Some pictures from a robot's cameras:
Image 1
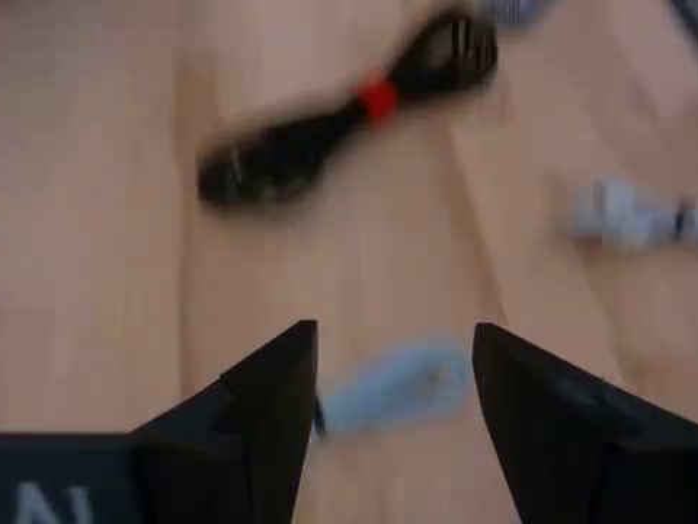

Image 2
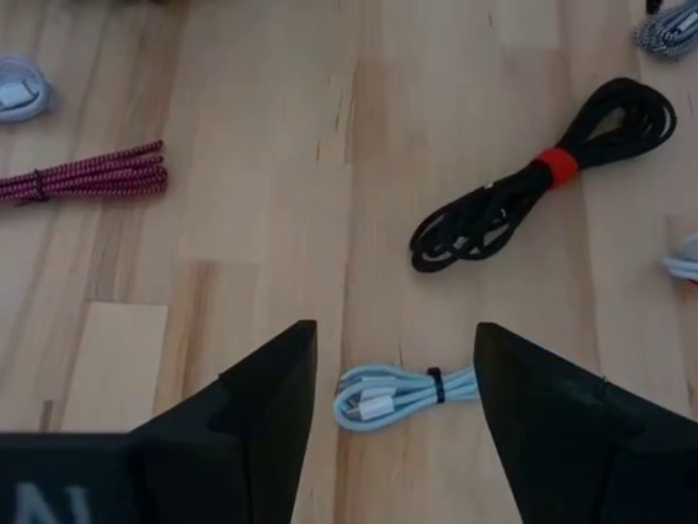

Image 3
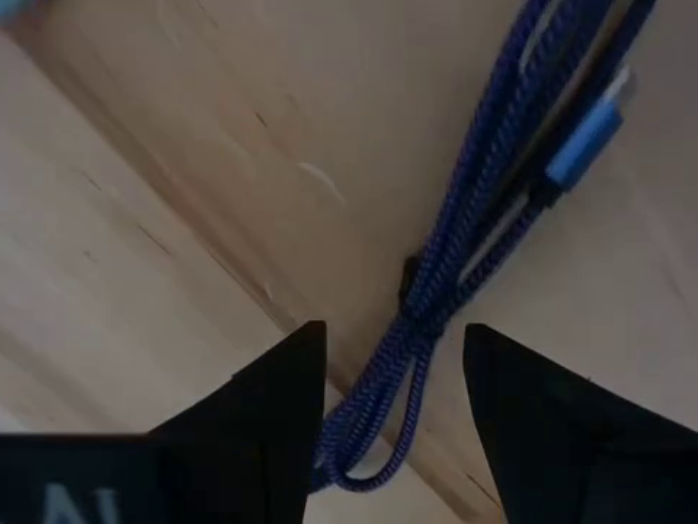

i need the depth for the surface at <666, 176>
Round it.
10 cm
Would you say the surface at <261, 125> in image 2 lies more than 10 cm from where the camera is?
yes
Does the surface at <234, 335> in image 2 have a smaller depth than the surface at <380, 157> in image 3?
no
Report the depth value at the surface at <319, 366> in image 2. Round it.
24 cm
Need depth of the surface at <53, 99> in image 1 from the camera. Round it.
24 cm
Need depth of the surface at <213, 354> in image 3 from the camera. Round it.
13 cm
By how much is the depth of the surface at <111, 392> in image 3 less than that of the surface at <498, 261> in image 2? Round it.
12 cm
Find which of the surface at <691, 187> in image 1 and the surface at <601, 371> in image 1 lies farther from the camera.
the surface at <691, 187> in image 1
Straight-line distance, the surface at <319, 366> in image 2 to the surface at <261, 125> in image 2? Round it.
15 cm
